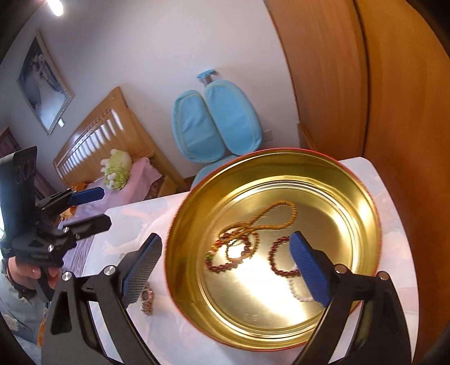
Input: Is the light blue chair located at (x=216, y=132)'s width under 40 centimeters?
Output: Yes.
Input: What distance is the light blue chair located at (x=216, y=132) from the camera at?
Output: Roughly 84.1 centimeters.
